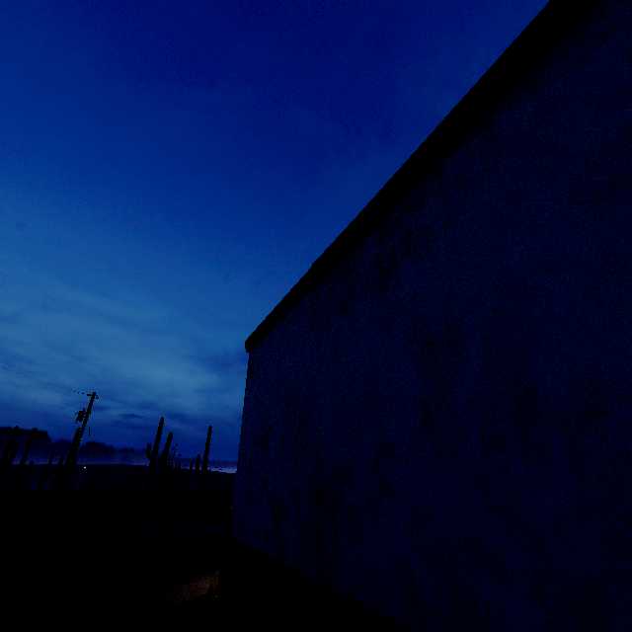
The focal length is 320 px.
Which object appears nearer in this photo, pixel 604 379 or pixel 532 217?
pixel 604 379

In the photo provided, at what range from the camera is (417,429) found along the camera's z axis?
7.27ft

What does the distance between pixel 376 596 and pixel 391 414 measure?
4.03 feet

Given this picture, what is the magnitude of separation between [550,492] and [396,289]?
1.72 meters

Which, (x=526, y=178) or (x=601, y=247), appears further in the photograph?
(x=526, y=178)

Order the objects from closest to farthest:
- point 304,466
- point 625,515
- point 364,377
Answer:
1. point 625,515
2. point 364,377
3. point 304,466

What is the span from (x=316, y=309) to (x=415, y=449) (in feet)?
7.51

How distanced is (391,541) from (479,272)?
193 centimetres

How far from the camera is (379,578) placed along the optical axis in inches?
87.1

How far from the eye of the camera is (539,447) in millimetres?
1529

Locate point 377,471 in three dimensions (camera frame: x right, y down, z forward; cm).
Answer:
(48, 121, 247)

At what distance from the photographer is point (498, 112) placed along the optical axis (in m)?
2.21

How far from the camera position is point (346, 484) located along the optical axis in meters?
2.78

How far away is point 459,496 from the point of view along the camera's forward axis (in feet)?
6.01

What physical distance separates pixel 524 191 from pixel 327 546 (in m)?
3.16

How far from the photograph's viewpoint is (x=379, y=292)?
298 cm

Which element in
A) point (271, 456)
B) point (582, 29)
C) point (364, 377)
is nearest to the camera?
point (582, 29)

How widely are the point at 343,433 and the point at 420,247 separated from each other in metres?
1.82

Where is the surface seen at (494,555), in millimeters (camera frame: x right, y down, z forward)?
(902, 1212, 1600)

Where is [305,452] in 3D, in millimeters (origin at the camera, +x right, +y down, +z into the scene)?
(-116, 1529, 3533)

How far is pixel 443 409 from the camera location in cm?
206

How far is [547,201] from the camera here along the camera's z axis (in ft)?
5.79

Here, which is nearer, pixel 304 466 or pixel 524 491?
pixel 524 491
